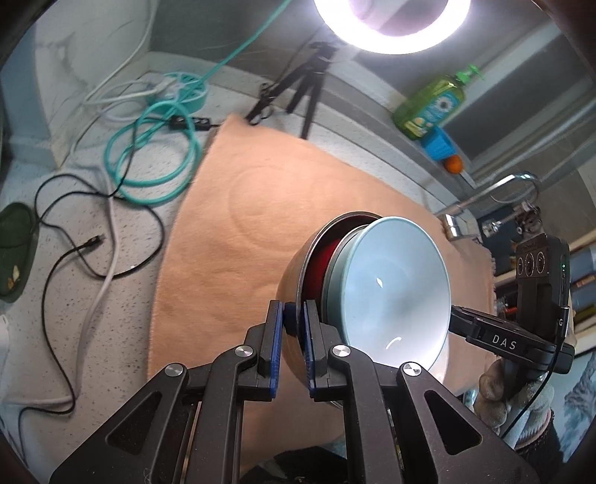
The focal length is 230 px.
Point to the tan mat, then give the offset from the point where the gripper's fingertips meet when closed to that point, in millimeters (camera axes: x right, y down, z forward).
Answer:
(242, 231), offset (-57, -52, 120)

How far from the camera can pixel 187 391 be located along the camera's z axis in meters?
0.061

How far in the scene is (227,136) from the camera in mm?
280

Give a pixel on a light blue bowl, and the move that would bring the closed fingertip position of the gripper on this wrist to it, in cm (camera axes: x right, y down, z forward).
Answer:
(391, 290), offset (7.1, -0.3, 2.2)

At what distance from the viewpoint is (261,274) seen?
0.801 ft

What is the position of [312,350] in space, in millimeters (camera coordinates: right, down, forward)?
(7, 39, 80)

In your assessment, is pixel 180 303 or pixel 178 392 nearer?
pixel 178 392

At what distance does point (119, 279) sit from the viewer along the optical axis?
0.196 meters

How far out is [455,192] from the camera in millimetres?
608

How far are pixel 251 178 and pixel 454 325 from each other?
10.79 inches

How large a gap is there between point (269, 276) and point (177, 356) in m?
0.129

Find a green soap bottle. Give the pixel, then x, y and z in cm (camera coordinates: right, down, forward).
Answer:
[432,104], at (31.9, -32.7, 37.9)

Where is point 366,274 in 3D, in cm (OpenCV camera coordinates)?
(4.7, 1.8, 14.4)

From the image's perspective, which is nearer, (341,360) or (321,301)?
(341,360)

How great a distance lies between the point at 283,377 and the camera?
0.215 metres

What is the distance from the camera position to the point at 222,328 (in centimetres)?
20.6

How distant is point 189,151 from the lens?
0.926 feet

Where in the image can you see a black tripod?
(306, 86)

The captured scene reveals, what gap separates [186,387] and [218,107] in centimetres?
43.4

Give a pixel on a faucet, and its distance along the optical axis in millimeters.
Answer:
[456,228], 469 millimeters

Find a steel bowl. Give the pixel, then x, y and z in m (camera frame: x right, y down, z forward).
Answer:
[294, 268], at (0.000, 0.012, 0.129)

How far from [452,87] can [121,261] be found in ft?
2.201

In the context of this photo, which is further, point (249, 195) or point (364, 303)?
point (249, 195)
